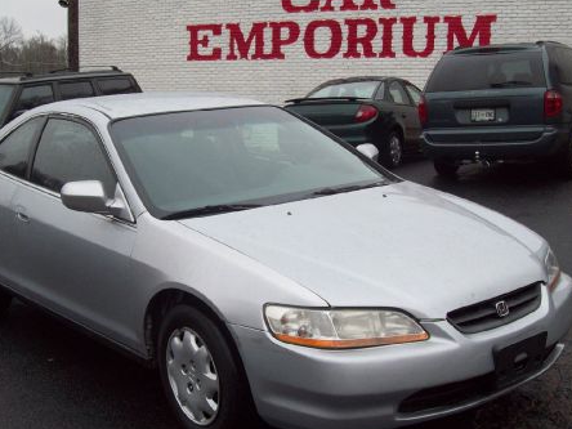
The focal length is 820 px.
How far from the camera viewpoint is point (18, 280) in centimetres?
491

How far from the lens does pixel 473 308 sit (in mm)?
3246

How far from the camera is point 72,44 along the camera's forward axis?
16.2 metres

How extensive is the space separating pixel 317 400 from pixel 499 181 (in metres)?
7.94

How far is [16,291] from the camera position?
197 inches

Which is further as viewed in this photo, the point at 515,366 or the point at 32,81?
the point at 32,81

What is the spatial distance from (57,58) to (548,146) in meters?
41.2

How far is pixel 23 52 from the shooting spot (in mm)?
47608

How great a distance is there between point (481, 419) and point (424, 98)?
22.4 feet

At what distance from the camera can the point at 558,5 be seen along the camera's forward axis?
15.3 m

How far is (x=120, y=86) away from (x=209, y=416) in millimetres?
8262

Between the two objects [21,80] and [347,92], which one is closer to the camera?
[21,80]

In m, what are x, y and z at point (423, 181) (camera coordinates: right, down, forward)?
(1.79, -0.44, 10.74)

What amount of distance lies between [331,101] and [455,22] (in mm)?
5595

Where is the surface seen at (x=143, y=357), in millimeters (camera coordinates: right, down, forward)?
(-680, 683, 3914)

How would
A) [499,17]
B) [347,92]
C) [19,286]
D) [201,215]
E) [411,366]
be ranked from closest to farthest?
1. [411,366]
2. [201,215]
3. [19,286]
4. [347,92]
5. [499,17]

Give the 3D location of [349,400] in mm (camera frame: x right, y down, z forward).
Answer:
(235, 683, 3021)

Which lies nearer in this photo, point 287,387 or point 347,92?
point 287,387

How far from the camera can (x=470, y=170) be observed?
1153 cm

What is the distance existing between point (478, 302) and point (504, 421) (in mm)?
792

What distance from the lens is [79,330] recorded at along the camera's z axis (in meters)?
4.42

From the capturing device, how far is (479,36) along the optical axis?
632 inches

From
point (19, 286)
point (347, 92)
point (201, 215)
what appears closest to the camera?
point (201, 215)
